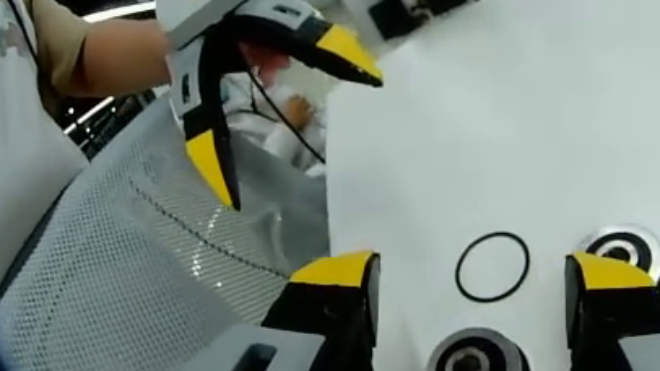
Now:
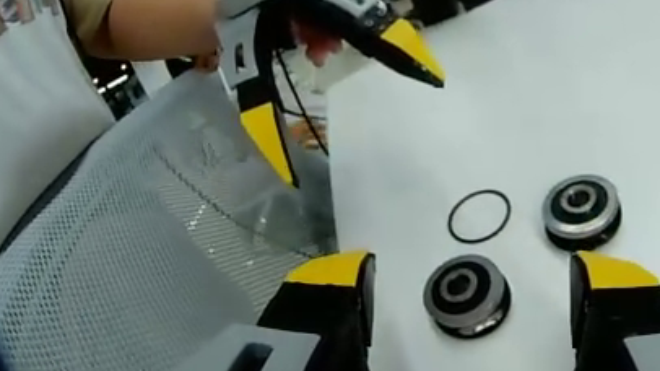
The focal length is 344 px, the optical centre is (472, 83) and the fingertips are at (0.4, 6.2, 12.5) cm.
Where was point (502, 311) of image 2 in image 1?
out of view
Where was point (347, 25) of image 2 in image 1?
[288, 39]
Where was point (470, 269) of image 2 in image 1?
[480, 348]
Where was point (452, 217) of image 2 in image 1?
[460, 266]
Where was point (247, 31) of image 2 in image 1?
[193, 61]
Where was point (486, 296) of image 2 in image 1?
out of view
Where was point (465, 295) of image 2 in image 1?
out of view
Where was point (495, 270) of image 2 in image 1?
[509, 349]
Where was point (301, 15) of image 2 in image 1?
[247, 36]
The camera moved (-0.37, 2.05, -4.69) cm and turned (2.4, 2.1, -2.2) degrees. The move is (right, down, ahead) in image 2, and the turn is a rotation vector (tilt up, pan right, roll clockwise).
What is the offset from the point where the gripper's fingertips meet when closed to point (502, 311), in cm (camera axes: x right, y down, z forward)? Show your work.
In image 1: out of view, so can't triangulate
Depth by eye ~ 13.5 cm
Right of the camera ~ 1.4 cm
Down from the camera ~ 10.7 cm
Offset = (right, down, depth) - fingertips = (1.4, 10.7, 13.5) - (0.4, 6.2, 12.5) = (1.0, 4.5, 1.0) cm
Would the fingertips close on that exact spot? no
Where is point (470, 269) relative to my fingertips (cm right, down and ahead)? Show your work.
In image 1: (480, 348)
Lens distortion: too large to triangulate
Depth by eye ~ 15.4 cm
Right of the camera ~ -0.1 cm
Down from the camera ~ 9.3 cm
Offset = (right, down, depth) - fingertips = (-0.1, 9.3, 15.4) - (0.4, 6.2, 12.5) = (-0.5, 3.1, 2.9) cm
Would the fingertips close on that exact spot? no
